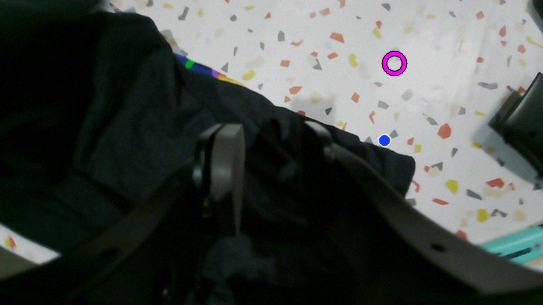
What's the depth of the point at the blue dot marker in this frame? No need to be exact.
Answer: ~25 cm.
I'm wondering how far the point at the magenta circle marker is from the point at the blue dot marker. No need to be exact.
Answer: ~8 cm.
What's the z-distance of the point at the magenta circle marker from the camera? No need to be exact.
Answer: ~25 cm.
